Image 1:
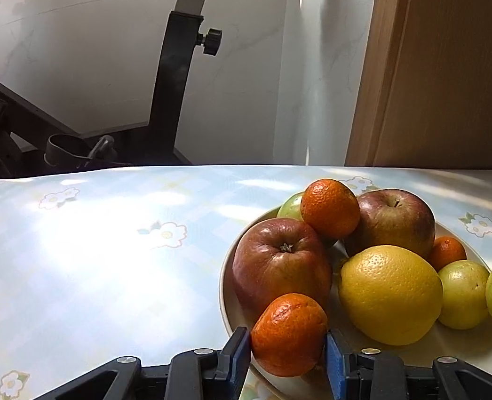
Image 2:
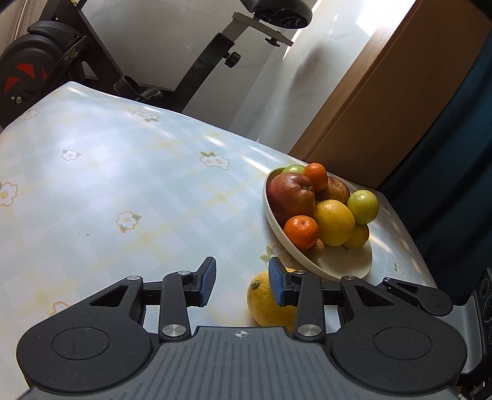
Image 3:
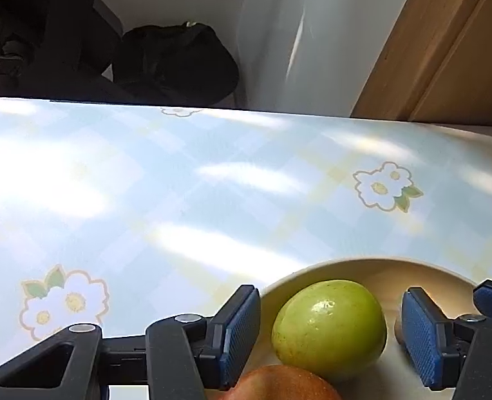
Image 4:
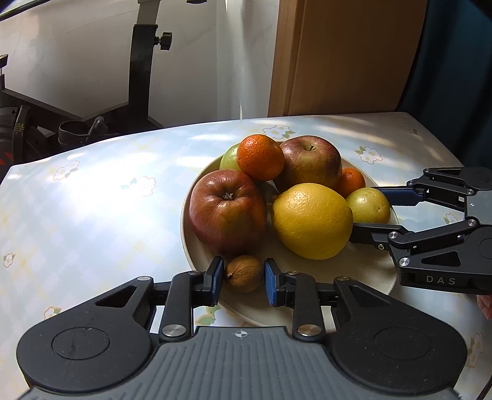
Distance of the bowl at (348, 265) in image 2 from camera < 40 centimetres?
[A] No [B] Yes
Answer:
[B] Yes
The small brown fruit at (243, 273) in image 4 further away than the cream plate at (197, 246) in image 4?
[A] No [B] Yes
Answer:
[A] No
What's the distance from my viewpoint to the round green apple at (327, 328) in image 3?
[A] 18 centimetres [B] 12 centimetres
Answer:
[A] 18 centimetres
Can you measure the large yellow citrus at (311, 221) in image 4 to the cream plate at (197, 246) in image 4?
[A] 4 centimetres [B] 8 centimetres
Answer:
[B] 8 centimetres
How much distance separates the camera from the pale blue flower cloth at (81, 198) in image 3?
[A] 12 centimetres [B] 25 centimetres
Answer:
[B] 25 centimetres
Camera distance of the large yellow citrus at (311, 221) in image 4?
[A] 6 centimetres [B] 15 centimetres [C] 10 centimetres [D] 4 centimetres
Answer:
[B] 15 centimetres
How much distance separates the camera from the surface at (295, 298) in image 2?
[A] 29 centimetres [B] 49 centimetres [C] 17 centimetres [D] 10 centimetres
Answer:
[D] 10 centimetres
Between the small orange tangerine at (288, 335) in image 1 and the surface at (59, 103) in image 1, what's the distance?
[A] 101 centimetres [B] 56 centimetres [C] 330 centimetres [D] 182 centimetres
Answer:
[A] 101 centimetres
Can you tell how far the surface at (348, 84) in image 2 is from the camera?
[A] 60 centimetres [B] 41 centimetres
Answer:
[B] 41 centimetres
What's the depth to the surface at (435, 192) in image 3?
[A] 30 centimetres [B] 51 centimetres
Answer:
[A] 30 centimetres
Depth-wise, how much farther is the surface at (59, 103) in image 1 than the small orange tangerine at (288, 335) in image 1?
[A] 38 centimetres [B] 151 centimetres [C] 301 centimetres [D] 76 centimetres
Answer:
[D] 76 centimetres
